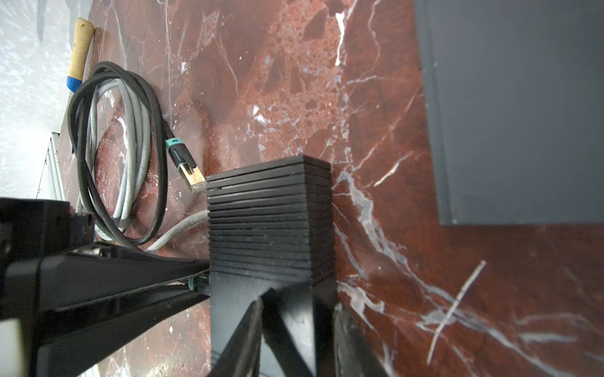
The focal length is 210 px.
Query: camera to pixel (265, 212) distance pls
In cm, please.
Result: about 9.7 cm
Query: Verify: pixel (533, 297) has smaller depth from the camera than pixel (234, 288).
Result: yes
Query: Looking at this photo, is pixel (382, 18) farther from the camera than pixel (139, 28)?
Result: no
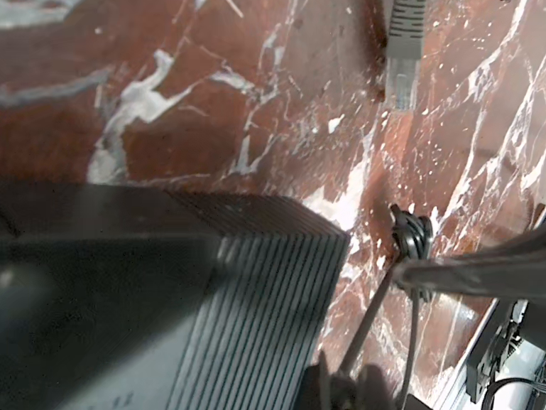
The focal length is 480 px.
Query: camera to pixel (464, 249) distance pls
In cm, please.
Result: about 31.7 cm
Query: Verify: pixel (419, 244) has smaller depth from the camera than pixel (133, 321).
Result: no
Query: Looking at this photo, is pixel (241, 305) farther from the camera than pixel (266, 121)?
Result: no
